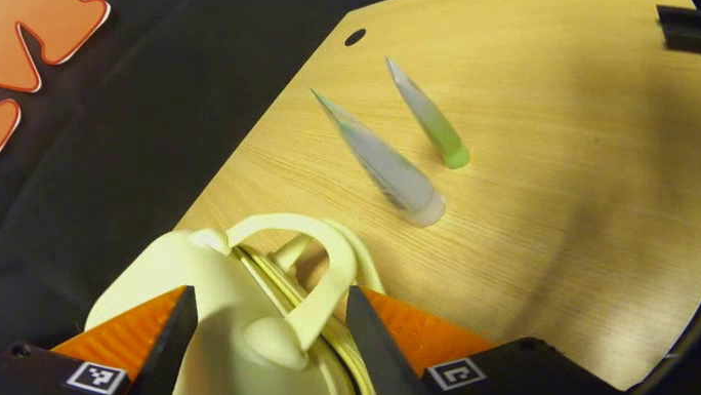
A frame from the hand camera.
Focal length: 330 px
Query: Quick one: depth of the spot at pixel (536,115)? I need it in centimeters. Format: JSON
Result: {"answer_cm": 28.2}
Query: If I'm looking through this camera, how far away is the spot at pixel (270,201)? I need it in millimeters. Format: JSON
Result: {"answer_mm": 493}
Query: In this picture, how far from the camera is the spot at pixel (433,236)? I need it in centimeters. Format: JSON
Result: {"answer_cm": 29.2}
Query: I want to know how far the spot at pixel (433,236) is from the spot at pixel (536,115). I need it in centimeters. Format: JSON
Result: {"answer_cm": 16.8}
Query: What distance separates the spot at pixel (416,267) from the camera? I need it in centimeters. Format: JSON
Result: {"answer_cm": 28.4}
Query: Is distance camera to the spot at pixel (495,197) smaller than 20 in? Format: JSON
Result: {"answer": true}
